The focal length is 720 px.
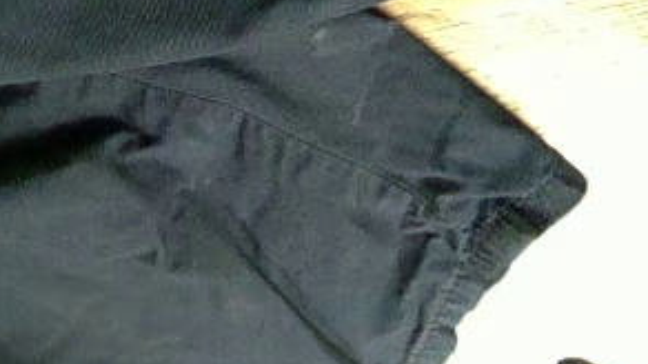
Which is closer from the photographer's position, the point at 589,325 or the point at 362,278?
the point at 362,278

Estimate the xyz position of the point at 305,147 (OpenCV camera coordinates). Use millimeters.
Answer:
(-6, -10, 206)

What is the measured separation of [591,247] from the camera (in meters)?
0.247

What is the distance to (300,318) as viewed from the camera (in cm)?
23.5

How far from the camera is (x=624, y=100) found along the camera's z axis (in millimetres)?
222

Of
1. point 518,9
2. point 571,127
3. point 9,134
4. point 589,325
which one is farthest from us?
point 589,325

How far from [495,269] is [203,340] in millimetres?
94

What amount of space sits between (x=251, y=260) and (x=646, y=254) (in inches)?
5.05

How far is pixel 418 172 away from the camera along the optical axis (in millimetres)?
215

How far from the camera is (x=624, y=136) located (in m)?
0.228

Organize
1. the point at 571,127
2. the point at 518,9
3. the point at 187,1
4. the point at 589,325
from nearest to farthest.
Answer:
the point at 187,1
the point at 518,9
the point at 571,127
the point at 589,325

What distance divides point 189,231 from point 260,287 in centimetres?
3.0

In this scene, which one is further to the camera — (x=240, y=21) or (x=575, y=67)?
(x=575, y=67)

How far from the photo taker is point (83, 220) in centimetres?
19.6

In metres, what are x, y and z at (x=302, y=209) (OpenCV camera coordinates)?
(-0.007, 0.008, 0.215)

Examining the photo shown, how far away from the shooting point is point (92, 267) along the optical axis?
20.9 centimetres

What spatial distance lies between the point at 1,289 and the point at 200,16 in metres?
0.110

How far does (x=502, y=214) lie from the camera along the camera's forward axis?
0.224 m

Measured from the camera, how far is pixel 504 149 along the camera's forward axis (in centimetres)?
21.3

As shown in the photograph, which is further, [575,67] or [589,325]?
[589,325]

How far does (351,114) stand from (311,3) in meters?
0.046

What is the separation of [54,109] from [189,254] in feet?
0.199

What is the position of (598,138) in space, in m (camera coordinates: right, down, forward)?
(0.079, -0.013, 0.227)
